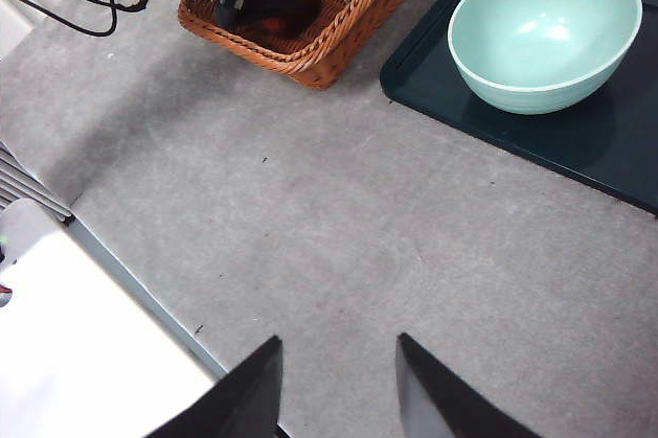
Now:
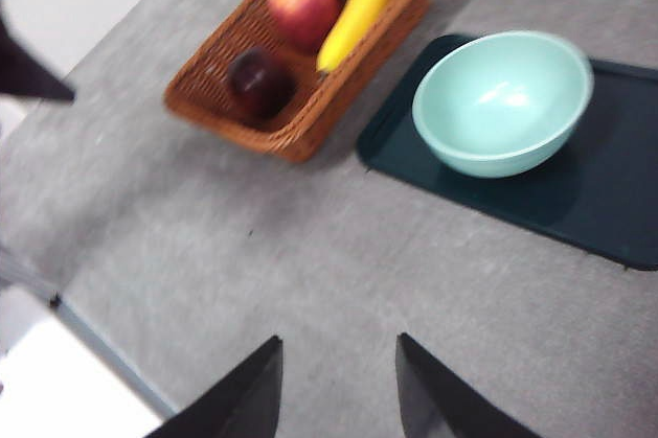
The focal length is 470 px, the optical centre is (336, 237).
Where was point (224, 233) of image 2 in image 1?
[237, 158]
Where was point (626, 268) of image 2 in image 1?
[656, 217]
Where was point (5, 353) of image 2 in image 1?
[13, 262]
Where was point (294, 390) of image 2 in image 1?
[301, 317]
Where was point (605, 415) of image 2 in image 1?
[616, 362]
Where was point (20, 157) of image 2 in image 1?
[30, 68]
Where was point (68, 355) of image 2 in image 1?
[76, 269]
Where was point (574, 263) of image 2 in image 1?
[602, 210]
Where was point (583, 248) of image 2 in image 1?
[613, 194]
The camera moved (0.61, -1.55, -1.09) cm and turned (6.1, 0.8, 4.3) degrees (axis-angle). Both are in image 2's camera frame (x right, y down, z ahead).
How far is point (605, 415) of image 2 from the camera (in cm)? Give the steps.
Same point in image 1: (616, 362)
Lens distortion: small
With the camera's turn undone = (616, 362) rotated by (-6.1, -0.8, -4.3) degrees = (627, 394)
Shift in x = 627 − 605 = 22 px
Pixels from centre = 627 − 336 = 291 px
Depth = (focal length × move right − pixels from centre × move ahead) ÷ shift = (470 × 0.61 − 291 × (-1.09)) ÷ 22 = (286.7 − (-317.19)) ÷ 22 = 603.89 ÷ 22 = 27.4 cm
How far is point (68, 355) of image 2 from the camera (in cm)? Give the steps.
Same point in image 1: (76, 269)
Lens distortion: small
With the camera's turn undone = (76, 269) rotated by (-6.1, -0.8, -4.3) degrees = (68, 341)
Shift in y = 341 − 355 = -14 px
Pixels from centre = 341 − 237 = 104 px
Depth = (focal length × move down − pixels from centre × move ahead) ÷ shift = (470 × (-1.55) − 104 × (-1.09)) ÷ (-14) = (-728.5 − (-113.36)) ÷ (-14) = -615.14 ÷ (-14) = 43.9 cm
